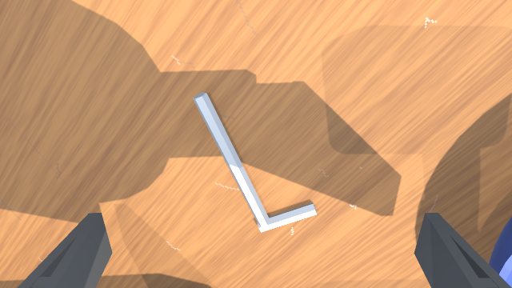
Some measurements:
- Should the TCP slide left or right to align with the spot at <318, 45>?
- Right.
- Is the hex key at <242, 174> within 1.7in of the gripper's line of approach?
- Yes.
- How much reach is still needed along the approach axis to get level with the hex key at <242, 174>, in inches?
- 0.3in.
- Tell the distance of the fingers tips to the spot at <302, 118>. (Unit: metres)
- 0.038m.
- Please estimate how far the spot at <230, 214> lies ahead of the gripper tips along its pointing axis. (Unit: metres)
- 0.012m.
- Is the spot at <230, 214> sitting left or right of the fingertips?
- Left.
